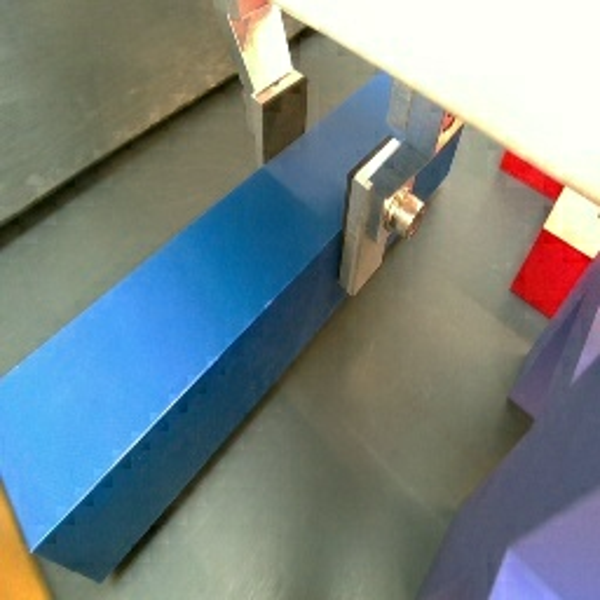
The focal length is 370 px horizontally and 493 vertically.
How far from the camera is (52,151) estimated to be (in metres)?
0.188

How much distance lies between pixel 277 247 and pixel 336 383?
4.7cm

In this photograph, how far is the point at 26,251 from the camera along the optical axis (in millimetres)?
181

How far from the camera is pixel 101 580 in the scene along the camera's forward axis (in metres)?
0.118

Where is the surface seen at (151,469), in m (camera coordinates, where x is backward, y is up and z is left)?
(-0.114, -0.039, 0.044)

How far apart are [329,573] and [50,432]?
3.49 inches

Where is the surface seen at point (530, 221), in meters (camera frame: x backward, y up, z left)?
(-0.189, 0.032, -0.124)

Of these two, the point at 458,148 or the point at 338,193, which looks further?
the point at 458,148

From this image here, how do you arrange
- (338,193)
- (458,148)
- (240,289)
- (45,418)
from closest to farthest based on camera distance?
(45,418) < (240,289) < (338,193) < (458,148)

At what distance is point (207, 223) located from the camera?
142 millimetres

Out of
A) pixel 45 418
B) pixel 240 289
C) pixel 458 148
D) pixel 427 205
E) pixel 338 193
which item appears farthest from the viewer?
pixel 458 148

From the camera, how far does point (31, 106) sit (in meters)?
0.183

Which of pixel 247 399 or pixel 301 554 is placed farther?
pixel 247 399

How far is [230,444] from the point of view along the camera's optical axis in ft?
0.444

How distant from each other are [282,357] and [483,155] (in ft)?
0.514

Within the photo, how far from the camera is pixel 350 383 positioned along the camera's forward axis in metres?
0.147

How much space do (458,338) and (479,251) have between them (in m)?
0.044

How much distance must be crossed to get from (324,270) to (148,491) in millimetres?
86

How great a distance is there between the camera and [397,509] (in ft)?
0.408

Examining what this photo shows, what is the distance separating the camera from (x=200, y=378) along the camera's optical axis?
11.2cm

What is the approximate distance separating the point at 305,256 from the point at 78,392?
0.264ft

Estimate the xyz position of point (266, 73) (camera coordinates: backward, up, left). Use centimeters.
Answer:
(-14.9, 7.0, 1.1)

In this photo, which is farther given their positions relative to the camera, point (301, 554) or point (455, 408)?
point (455, 408)
